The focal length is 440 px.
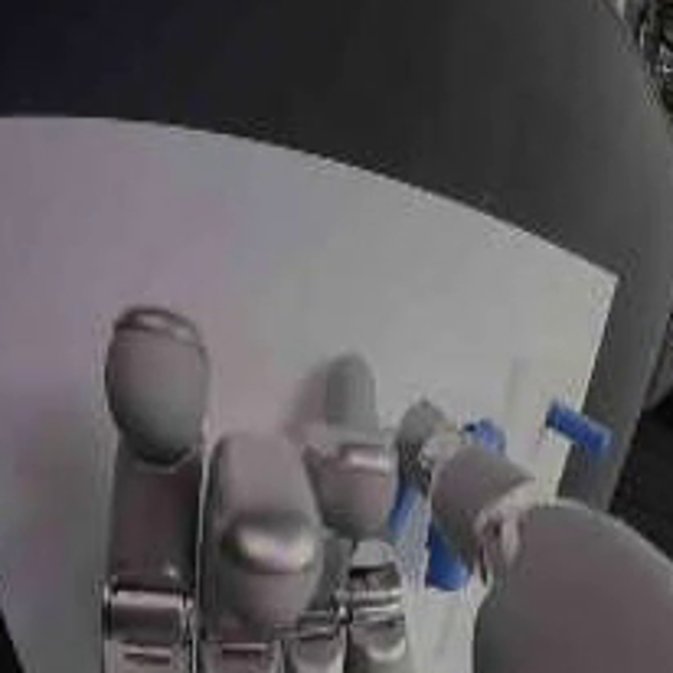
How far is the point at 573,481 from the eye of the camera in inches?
14.73

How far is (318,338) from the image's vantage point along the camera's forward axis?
0.126m

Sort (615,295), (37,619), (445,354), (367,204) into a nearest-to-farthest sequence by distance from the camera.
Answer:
(37,619), (367,204), (445,354), (615,295)

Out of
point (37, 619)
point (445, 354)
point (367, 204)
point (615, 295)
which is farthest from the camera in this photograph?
point (615, 295)

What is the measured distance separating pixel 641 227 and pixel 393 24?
1.025 feet

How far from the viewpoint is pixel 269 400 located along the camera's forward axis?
0.391 feet

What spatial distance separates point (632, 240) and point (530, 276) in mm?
192

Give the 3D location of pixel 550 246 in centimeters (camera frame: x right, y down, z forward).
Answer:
(10.4, -4.1, 20.5)

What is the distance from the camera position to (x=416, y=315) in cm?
14.9

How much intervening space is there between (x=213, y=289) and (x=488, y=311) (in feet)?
0.384

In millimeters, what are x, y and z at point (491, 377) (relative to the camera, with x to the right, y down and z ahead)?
(70, 13, 191)

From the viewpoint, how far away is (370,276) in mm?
133

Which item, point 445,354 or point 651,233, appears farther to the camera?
point 651,233

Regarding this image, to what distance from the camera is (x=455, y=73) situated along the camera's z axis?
142 millimetres

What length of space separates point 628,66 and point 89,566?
1.079 ft

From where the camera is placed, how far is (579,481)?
0.398 metres

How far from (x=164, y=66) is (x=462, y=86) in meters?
0.098

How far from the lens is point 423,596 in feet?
0.664

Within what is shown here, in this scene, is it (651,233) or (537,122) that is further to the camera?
(651,233)

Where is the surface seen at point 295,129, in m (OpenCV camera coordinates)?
(-0.011, -0.042, 0.111)

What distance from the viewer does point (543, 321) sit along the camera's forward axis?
0.217m

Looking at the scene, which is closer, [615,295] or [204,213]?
[204,213]

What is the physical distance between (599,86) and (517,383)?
0.144 meters
